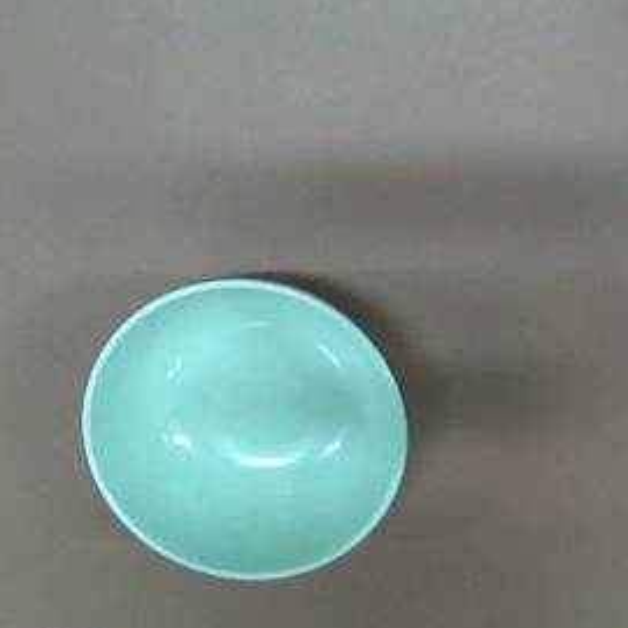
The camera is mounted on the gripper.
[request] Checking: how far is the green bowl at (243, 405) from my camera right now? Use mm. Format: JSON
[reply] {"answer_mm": 419}
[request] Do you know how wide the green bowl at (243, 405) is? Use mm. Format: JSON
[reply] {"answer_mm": 135}
